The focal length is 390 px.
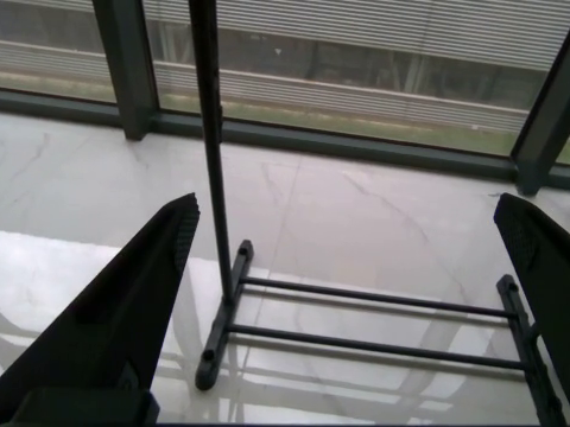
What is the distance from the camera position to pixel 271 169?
1306 millimetres

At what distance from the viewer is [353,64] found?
132.3cm

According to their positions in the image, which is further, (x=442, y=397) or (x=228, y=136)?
(x=228, y=136)

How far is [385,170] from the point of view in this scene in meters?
1.33

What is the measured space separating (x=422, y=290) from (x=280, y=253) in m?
0.38

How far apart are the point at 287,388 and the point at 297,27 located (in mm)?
1092

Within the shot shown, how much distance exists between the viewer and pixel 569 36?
44.97 inches

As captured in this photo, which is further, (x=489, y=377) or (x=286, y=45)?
(x=286, y=45)

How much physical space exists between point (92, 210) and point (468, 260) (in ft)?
3.49

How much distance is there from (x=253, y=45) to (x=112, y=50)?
1.455 feet

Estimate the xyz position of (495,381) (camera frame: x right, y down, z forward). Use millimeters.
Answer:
(460, 368, 806)

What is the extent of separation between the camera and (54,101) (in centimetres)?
145.9

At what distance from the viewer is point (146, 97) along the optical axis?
4.552 ft

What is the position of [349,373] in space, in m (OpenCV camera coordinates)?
(0.137, 0.340, 0.810)

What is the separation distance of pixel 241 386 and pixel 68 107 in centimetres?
120.1

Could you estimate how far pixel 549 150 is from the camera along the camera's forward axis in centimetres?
121.9

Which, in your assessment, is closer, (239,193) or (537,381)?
(537,381)

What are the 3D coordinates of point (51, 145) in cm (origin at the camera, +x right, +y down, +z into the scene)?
(-77.5, -22.7, 133.4)

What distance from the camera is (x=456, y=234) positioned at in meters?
1.12

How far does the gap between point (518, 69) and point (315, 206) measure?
84.7 cm

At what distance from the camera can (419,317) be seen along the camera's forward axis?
0.91 m
